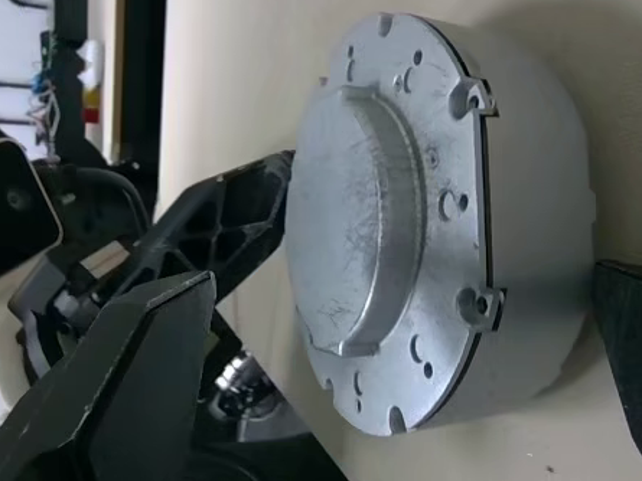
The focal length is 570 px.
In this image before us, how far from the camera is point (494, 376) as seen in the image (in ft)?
0.315

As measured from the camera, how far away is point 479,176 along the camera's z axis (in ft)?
0.282

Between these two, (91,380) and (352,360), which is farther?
(352,360)

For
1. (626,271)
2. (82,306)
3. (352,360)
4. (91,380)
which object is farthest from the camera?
(82,306)

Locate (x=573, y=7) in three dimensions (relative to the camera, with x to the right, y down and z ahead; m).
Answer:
(0.054, -0.050, 0.118)

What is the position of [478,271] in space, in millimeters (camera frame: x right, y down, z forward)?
(24, 5, 85)

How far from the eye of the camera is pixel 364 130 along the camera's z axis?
103mm

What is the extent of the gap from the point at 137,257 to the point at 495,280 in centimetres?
11.8

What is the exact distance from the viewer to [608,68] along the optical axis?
4.31 inches

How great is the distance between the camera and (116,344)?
2.76 inches

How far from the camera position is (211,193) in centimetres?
16.8

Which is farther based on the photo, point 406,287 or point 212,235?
point 212,235

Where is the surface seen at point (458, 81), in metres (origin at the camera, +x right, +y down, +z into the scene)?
(0.022, -0.025, 0.089)

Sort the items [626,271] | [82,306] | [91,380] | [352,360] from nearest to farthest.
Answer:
[91,380]
[626,271]
[352,360]
[82,306]

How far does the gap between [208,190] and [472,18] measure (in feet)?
0.288

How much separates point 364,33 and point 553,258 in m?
0.061

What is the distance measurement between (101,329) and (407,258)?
0.166 ft

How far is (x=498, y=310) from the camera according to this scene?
0.286 feet

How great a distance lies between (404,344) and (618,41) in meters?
0.072

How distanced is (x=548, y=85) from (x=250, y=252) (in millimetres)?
108

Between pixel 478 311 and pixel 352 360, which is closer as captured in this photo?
pixel 478 311

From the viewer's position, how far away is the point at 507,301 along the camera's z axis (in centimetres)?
8.7

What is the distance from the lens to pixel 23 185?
0.188 m
